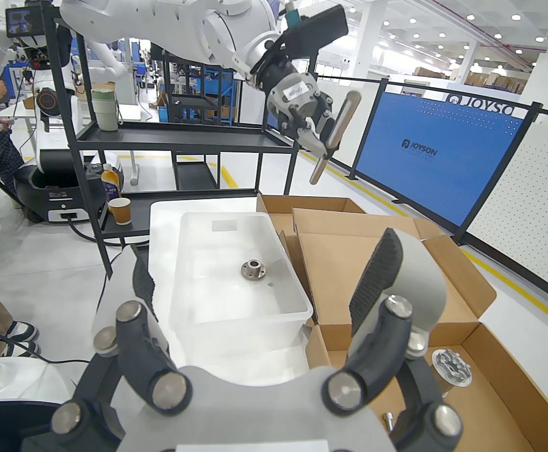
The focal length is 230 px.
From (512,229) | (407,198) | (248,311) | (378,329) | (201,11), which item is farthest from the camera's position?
(407,198)

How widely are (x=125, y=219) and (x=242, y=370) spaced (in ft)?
3.183

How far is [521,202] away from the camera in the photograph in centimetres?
156.4

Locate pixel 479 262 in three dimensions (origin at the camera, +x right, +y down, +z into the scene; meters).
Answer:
(1.580, 0.288, 1.773)

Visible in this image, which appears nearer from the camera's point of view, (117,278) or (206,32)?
(117,278)

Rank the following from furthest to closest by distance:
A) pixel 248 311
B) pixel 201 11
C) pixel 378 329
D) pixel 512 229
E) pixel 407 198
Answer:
1. pixel 407 198
2. pixel 512 229
3. pixel 248 311
4. pixel 201 11
5. pixel 378 329

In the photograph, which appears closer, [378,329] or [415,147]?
[378,329]

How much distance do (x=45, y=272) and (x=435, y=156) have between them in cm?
295.1

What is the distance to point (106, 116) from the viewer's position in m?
0.914

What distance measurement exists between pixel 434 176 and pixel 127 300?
100.48 inches

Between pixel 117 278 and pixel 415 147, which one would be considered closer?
pixel 117 278

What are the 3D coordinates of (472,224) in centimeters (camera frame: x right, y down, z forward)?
(163.5, -0.9, 189.1)

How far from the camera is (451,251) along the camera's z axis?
18.77 inches

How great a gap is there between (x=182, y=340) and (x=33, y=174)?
1.827 meters

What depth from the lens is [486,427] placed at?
0.322 meters

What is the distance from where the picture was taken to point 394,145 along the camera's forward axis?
2415 millimetres

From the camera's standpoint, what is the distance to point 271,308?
45.1cm

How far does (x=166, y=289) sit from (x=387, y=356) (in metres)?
0.458

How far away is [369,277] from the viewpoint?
0.308 feet

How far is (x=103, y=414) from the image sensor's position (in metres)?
0.061

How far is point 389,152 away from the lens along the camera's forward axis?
97.71 inches

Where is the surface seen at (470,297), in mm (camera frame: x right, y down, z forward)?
(362, 133, 427)

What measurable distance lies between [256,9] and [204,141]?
0.691 m
